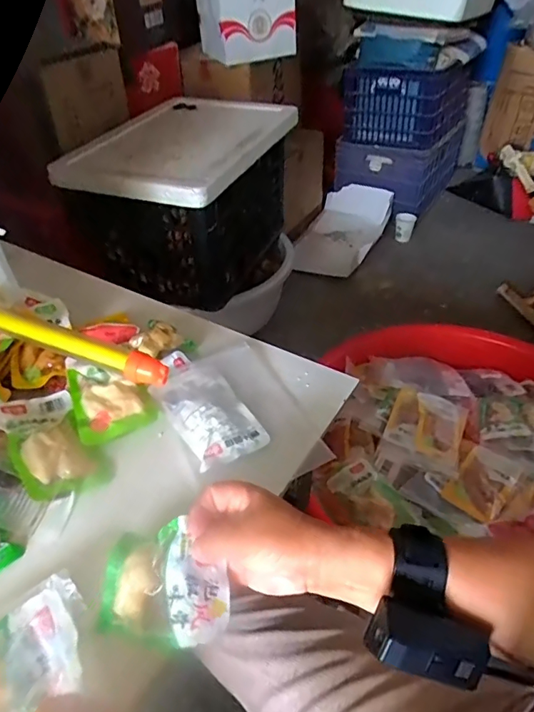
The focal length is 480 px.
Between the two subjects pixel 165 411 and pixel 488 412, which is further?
pixel 488 412

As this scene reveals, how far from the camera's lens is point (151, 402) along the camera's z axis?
21.09 inches

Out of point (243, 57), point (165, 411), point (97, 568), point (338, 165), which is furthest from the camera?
point (338, 165)

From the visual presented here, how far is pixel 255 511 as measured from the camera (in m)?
0.342

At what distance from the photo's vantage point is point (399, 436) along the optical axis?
86.1 cm

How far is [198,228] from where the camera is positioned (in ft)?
3.272

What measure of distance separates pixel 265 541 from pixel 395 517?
1.605ft

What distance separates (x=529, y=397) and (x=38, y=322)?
87.1 cm

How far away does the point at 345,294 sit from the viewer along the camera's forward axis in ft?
4.973

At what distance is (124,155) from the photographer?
103.2 centimetres

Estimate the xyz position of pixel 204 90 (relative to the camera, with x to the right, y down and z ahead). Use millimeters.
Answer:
(-177, -754, 1367)

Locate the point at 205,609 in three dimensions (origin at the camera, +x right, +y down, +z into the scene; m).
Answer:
(-0.042, 0.174, 0.332)

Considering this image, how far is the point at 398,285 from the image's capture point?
5.021 ft

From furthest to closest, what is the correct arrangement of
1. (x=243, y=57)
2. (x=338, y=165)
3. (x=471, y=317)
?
(x=338, y=165)
(x=471, y=317)
(x=243, y=57)

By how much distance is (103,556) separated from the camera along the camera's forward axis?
0.431 metres

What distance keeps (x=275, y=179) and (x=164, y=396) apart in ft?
2.960

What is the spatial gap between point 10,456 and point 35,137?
95.1 cm

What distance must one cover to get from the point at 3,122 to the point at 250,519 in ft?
4.038

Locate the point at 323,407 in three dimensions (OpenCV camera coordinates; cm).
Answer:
(6.2, 5.7, 53.6)

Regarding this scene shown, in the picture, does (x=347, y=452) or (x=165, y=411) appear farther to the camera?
(x=347, y=452)

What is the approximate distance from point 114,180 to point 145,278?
0.857ft

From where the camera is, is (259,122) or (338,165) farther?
(338,165)

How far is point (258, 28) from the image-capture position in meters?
1.271
